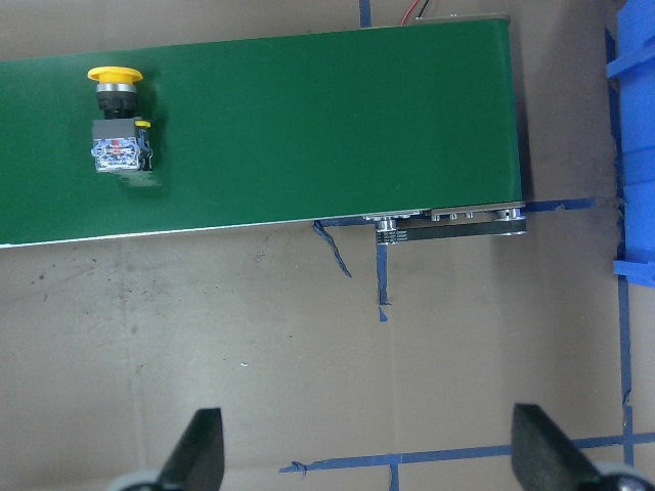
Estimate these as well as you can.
Operator: I'm trying to tell which is farther from the camera, point (17, 212) or point (464, 308).
Robot: Point (464, 308) is farther.
Operator: Tell me which of point (456, 338) and point (198, 129) sits nearer to the lens.
Robot: That's point (198, 129).
Operator: Depth to point (92, 463), please. A rough figure will do.
Robot: Approximately 47 cm.
Operator: How far is point (235, 375) from where the picture was taken? A rough figure will do.
Robot: 47 cm or so.
Operator: Is point (61, 80) in excess of 80 cm from the lens? (yes/no)
Robot: no
